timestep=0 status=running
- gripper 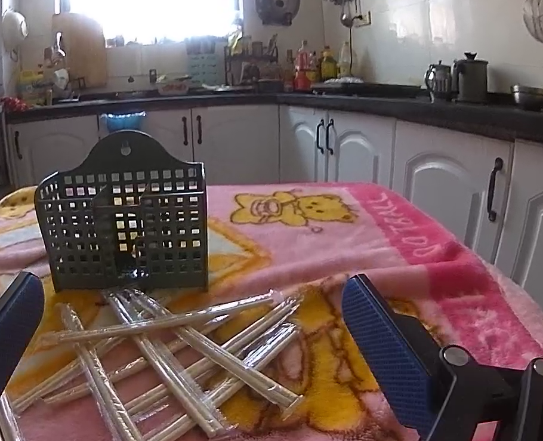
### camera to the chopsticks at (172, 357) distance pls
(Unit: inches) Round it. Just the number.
11

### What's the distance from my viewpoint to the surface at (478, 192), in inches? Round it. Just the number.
28

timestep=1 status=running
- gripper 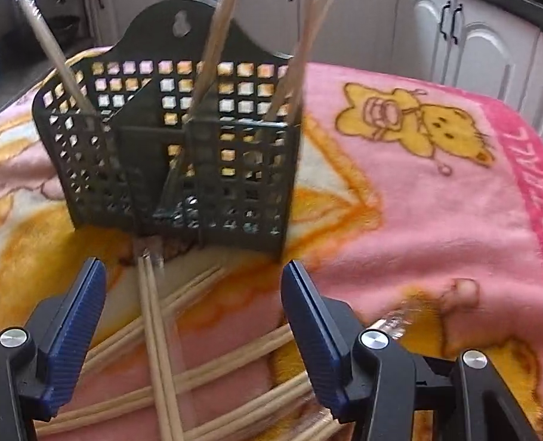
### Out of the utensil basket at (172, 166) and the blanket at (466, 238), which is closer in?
utensil basket

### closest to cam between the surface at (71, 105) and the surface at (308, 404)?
surface at (308, 404)

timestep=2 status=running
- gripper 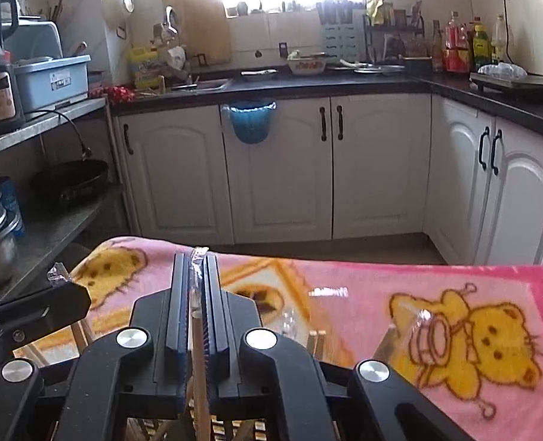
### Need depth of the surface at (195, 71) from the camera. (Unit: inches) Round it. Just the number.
67

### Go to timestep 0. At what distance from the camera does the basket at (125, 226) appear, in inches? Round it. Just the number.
14

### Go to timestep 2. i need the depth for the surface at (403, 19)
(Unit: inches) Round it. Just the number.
61

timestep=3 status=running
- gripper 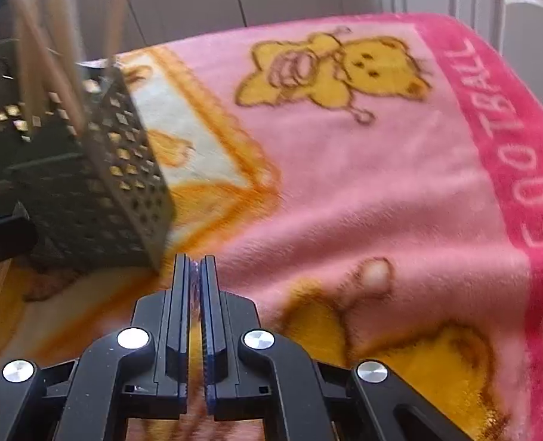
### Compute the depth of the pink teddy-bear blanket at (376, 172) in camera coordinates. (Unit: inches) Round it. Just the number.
11

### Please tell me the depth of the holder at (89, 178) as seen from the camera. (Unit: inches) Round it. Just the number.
7

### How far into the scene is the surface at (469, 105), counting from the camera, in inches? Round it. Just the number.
12

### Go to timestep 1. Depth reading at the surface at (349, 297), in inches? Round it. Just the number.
9

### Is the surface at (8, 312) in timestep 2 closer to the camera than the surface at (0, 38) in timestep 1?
yes

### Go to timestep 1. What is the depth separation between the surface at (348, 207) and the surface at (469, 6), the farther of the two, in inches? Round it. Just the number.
19

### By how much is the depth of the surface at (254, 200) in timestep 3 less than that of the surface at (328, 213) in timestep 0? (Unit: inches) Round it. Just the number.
13

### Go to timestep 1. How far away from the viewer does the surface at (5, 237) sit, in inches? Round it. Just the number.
10

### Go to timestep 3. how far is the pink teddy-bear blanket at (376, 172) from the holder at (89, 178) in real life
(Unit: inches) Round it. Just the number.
8

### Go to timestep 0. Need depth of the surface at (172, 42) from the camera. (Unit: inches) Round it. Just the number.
75

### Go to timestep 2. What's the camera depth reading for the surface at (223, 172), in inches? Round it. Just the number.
55

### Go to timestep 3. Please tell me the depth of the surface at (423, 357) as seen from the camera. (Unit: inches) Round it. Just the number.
7

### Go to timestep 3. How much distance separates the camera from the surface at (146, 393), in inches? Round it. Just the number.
3

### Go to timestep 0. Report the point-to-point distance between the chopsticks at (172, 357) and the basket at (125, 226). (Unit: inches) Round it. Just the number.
6

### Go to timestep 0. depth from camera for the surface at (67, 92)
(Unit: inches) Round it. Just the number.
63

